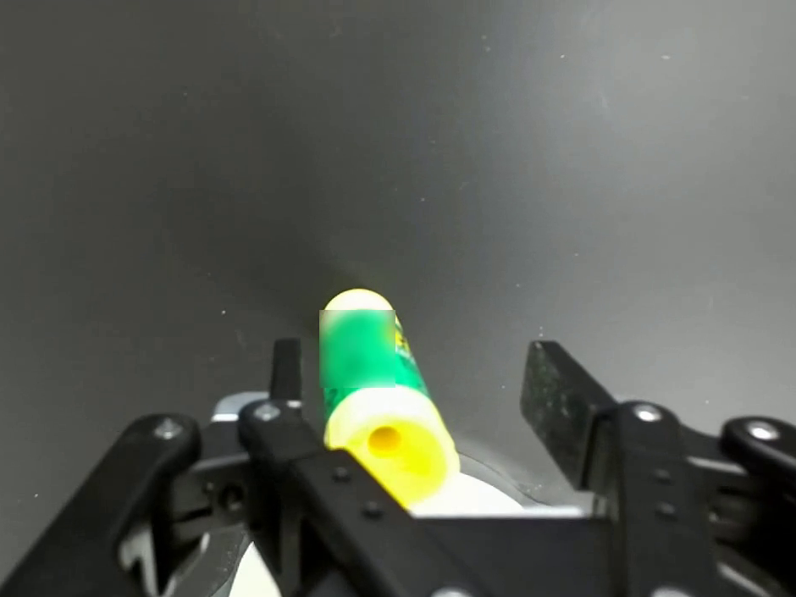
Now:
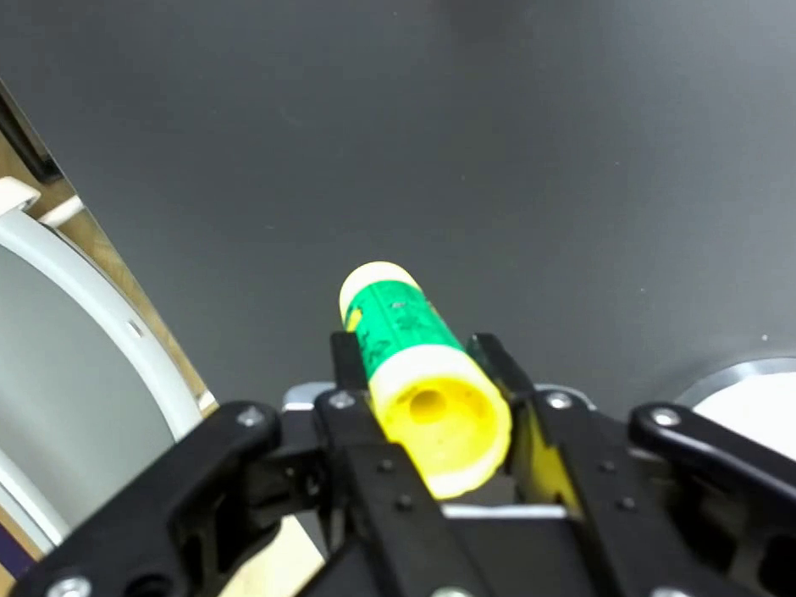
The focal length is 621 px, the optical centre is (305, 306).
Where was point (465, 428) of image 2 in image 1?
moved
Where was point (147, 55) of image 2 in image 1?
out of view
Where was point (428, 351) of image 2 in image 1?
moved
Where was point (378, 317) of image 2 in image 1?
moved
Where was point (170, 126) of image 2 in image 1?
out of view
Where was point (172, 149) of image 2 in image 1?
out of view
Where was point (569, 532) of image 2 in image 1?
on the gripper
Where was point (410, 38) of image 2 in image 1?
out of view
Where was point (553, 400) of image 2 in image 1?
on the gripper
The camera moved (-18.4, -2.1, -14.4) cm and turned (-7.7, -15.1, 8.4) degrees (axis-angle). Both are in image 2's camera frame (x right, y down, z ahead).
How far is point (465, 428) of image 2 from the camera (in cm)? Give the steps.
In image 1: it moved, so can't triangulate
Depth by eye ≈ 14.4 cm
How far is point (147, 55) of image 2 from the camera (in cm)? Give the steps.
In image 1: out of view, so can't triangulate
Depth by eye ≈ 39.8 cm
